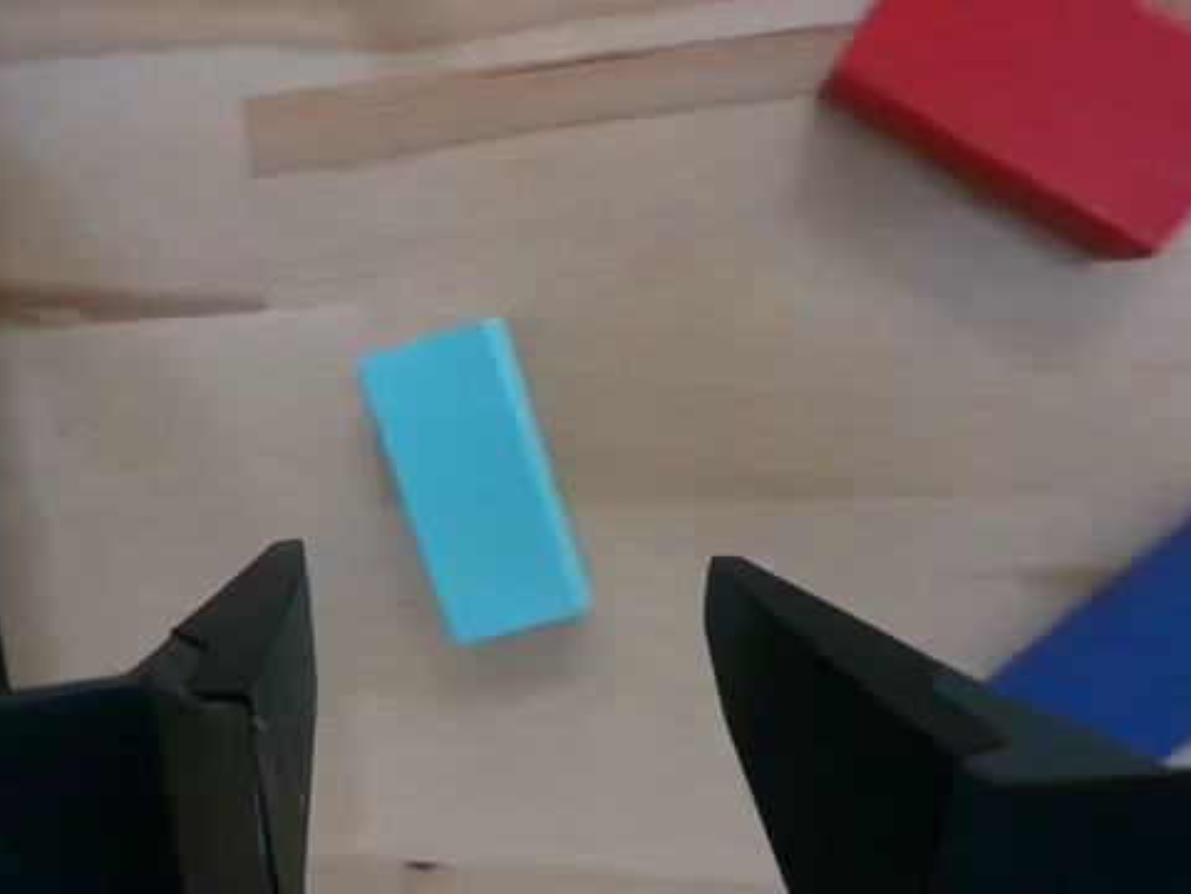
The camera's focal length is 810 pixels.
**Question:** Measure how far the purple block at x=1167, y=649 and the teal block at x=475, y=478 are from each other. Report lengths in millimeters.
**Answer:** 134

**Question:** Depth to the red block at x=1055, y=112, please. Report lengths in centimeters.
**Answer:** 13.1

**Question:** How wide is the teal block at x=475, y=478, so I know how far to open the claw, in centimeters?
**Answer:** 3.1

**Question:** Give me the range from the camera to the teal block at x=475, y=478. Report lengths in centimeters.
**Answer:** 16.1

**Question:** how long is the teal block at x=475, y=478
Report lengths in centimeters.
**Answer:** 6.2

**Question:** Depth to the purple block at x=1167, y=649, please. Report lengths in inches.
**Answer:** 5.9

